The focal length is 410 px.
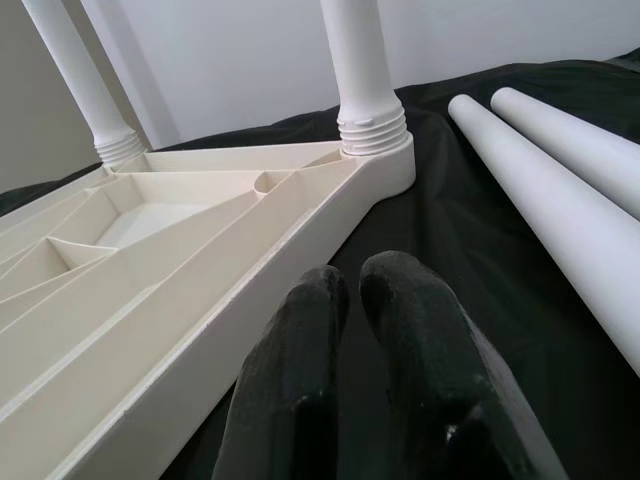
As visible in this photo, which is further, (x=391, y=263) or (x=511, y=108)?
(x=511, y=108)

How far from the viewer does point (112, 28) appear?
21.32 inches

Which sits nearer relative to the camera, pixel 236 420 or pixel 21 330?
pixel 236 420

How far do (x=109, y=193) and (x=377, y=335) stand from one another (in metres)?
0.469

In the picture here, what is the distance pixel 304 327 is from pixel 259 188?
24.9 centimetres

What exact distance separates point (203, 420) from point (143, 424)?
0.024 metres

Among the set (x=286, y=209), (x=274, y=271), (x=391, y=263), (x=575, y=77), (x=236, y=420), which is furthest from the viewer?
(x=575, y=77)

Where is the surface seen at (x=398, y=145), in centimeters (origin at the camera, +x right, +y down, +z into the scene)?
(5.1, -5.9, 26.8)

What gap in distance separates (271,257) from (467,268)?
9.6 cm

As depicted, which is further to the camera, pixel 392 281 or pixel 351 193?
pixel 351 193

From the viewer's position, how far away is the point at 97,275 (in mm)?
234

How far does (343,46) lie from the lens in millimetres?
246

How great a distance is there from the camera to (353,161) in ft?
0.850

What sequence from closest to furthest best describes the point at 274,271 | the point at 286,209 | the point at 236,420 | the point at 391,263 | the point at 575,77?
the point at 236,420
the point at 391,263
the point at 274,271
the point at 286,209
the point at 575,77

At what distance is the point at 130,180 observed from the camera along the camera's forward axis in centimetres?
48.7

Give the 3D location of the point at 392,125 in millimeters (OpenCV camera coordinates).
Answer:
(46, -70, 262)

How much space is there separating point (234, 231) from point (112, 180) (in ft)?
1.184

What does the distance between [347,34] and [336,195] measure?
9.7 cm

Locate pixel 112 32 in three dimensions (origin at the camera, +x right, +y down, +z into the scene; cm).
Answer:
(-28.3, -27.2, 54.3)

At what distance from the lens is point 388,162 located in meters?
0.267

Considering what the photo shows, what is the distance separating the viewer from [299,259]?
0.206 metres

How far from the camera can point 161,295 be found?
0.611 ft

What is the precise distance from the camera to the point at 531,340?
0.152 meters
